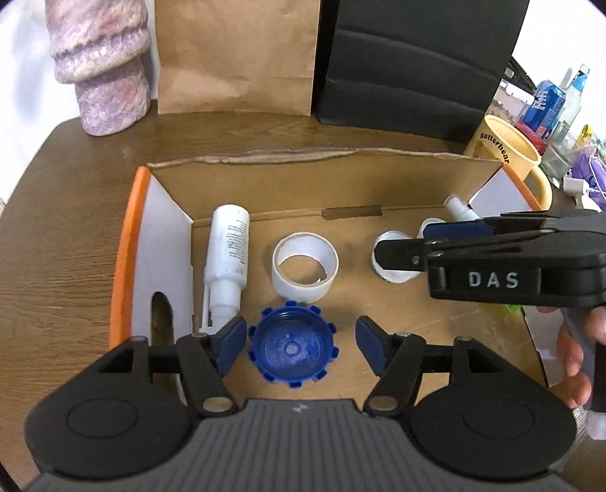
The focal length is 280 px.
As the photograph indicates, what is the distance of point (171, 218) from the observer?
0.18 m

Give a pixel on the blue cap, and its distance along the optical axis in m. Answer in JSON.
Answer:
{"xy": [292, 345], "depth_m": 0.161}

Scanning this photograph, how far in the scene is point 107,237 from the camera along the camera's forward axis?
0.682 ft

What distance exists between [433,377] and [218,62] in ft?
1.29

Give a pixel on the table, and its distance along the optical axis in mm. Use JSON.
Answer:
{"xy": [68, 212], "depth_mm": 216}

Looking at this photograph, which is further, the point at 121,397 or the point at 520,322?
the point at 520,322

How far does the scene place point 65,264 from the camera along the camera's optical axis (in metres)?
0.19

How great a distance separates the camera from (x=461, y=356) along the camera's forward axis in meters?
0.08

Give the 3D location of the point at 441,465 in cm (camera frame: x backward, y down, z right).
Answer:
(-3.7, 4.1, 2.7)

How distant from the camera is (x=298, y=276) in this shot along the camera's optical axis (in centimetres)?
20.9

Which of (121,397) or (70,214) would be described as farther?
(70,214)

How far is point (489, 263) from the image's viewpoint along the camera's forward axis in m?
0.09

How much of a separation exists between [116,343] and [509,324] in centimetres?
29.6

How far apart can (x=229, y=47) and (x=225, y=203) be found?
21.6cm

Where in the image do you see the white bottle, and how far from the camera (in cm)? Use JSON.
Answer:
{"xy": [227, 257], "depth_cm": 18.1}

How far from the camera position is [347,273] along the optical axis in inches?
8.47

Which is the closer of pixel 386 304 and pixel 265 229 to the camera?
pixel 386 304

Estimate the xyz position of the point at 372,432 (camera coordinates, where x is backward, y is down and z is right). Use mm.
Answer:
(-49, 38, 15)

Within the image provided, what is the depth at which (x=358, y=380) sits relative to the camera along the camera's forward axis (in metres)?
0.17

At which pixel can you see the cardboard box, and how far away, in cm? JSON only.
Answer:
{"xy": [303, 159], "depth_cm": 19.2}

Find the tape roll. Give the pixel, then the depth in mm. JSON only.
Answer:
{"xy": [305, 269], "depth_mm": 212}

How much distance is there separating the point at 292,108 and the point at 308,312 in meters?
0.28
